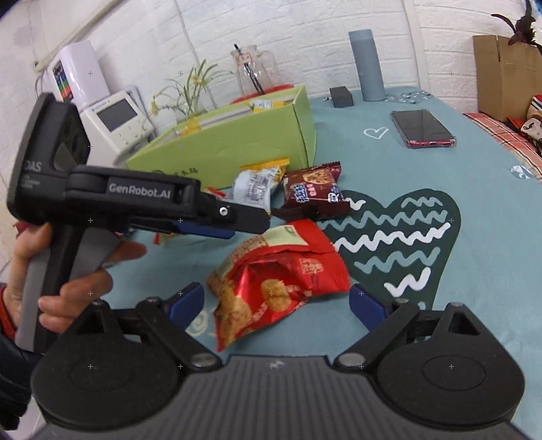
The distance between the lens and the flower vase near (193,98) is 25.9 inches.
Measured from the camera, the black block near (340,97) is 20.6 inches away.
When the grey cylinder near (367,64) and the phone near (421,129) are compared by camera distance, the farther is the grey cylinder.
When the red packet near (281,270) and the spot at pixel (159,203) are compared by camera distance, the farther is the red packet near (281,270).
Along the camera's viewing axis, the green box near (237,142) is 12.0 inches out.
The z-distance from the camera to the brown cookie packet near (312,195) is 9.0 inches.
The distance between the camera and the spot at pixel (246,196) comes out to 10.7 inches.
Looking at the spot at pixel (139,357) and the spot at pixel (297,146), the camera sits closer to the spot at pixel (139,357).
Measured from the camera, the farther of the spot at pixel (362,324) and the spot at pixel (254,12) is the spot at pixel (254,12).
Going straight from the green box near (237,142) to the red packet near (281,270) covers 8.0 inches.
